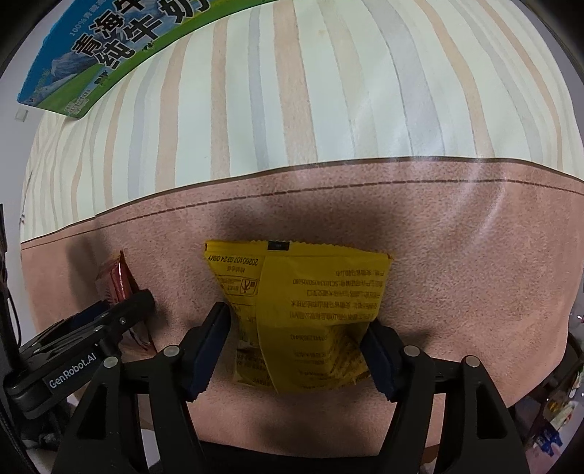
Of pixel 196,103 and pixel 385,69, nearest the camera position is pixel 385,69.
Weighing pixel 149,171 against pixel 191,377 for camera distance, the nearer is pixel 191,377.
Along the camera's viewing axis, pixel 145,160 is 10.5 centimeters out.
